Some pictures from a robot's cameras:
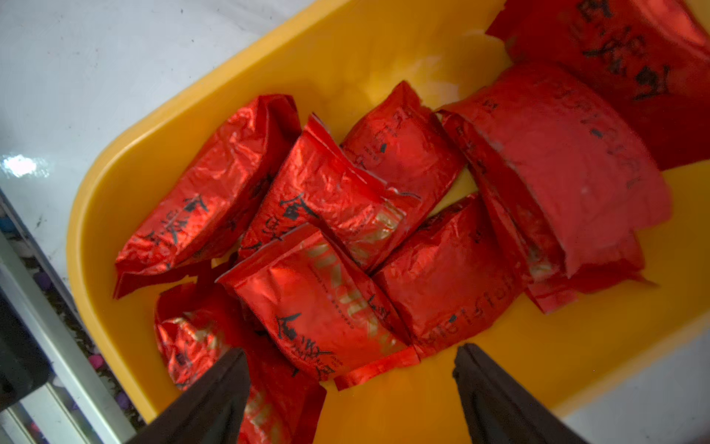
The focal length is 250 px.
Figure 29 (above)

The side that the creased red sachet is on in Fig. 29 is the left.
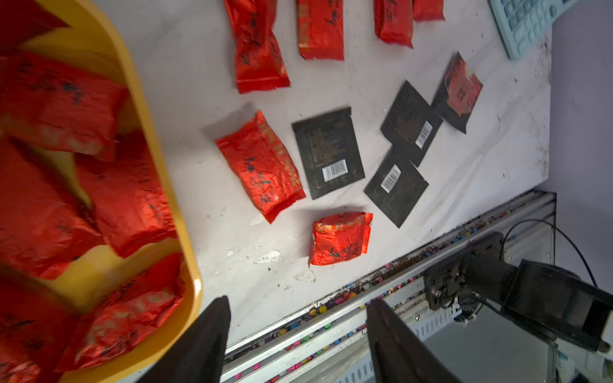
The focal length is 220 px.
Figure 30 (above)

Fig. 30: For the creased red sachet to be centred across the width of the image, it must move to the right.
